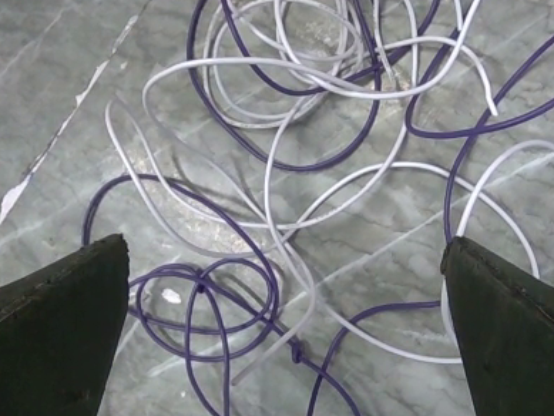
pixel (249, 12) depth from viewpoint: 21.6 centimeters
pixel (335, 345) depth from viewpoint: 20.4 centimeters
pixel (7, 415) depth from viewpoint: 9.4 centimeters
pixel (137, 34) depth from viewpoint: 23.2 centimeters
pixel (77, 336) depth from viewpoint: 11.9 centimeters
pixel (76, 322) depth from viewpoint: 11.8 centimeters
